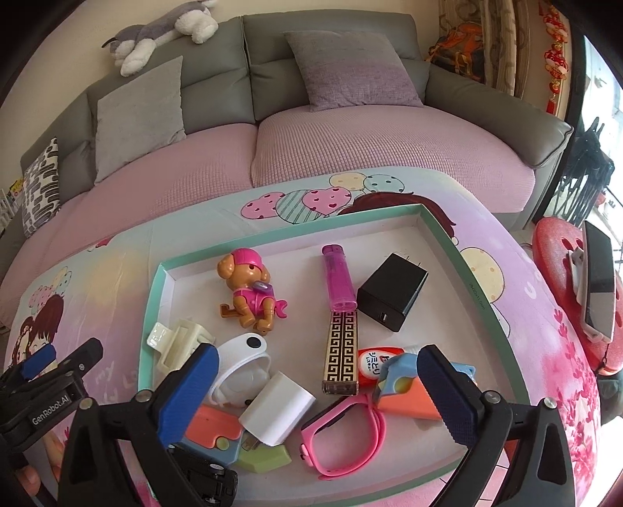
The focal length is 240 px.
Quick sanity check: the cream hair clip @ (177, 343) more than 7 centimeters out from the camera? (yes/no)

Yes.

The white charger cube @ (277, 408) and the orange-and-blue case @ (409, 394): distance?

7.9 centimeters.

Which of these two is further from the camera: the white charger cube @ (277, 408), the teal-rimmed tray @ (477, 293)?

The teal-rimmed tray.

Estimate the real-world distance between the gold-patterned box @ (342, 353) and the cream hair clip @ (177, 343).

12.9 centimeters.

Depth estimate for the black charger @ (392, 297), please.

16.8 centimeters.

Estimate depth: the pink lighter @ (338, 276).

19.5 centimeters.

